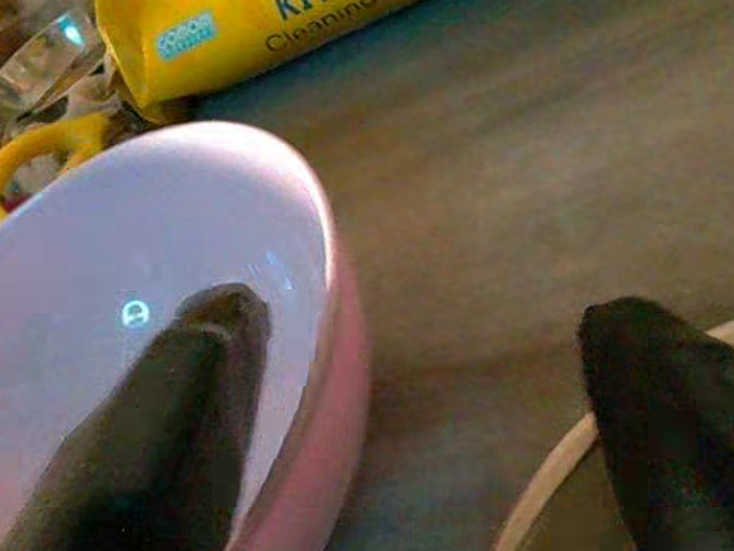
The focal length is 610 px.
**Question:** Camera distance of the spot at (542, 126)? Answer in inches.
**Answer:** 7.0 inches or so.

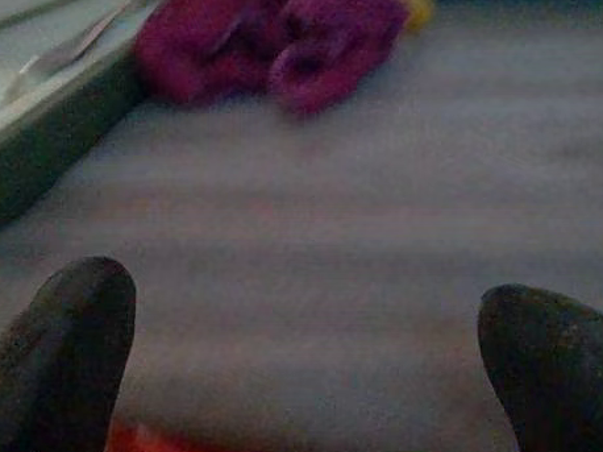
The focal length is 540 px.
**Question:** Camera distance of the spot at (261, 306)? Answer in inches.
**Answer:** 5.0 inches or so.

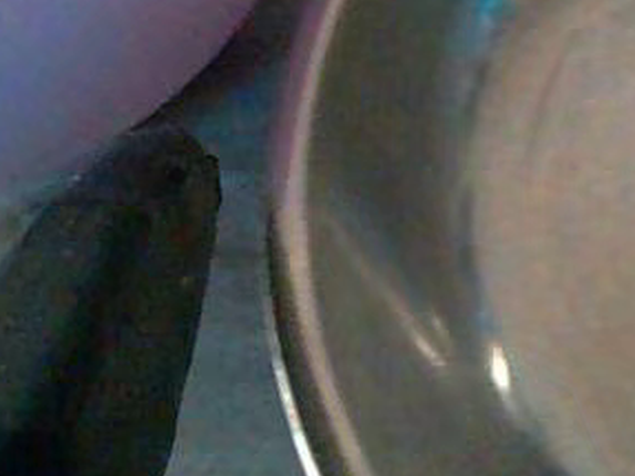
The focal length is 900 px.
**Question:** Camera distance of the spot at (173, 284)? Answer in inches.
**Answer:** 3.4 inches or so.

